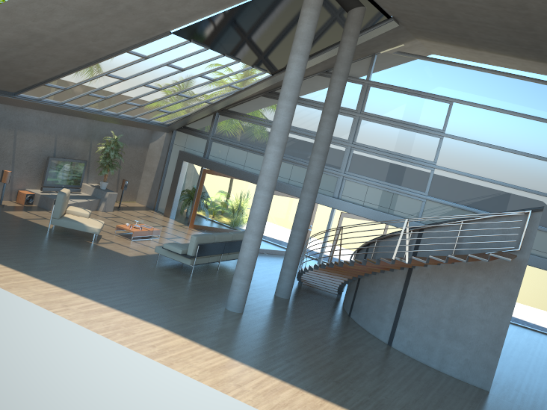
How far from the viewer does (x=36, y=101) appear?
54.9ft

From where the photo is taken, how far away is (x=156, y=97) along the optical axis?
18639mm

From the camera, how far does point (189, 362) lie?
10.3 meters

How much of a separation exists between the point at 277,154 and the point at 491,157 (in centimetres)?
728

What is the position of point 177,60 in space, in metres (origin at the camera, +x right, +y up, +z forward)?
(-2.31, 3.49, 15.85)

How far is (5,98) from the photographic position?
16.0m

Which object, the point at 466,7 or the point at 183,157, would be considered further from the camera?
the point at 183,157

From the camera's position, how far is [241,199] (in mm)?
22146

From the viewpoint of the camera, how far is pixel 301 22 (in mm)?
12849

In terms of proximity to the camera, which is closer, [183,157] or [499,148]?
[499,148]

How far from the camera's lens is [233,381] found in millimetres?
9974

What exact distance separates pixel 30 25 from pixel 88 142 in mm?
8309

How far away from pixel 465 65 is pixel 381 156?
3.33 m

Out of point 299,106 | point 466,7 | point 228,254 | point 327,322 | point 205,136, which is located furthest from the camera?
point 205,136

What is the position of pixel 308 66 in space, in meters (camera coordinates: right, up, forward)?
(0.98, 3.85, 18.26)

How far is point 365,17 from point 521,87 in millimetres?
4909

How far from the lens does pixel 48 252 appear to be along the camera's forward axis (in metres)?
14.3

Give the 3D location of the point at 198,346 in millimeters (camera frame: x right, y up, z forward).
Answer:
(-1244, -2348, 11037)

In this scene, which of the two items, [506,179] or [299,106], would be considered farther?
[299,106]

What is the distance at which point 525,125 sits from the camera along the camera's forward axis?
17.3 m

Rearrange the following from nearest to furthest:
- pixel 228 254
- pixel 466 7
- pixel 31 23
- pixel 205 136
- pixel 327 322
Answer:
pixel 31 23, pixel 466 7, pixel 327 322, pixel 228 254, pixel 205 136

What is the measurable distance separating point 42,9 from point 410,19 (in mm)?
8435

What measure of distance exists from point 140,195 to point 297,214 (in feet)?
31.7
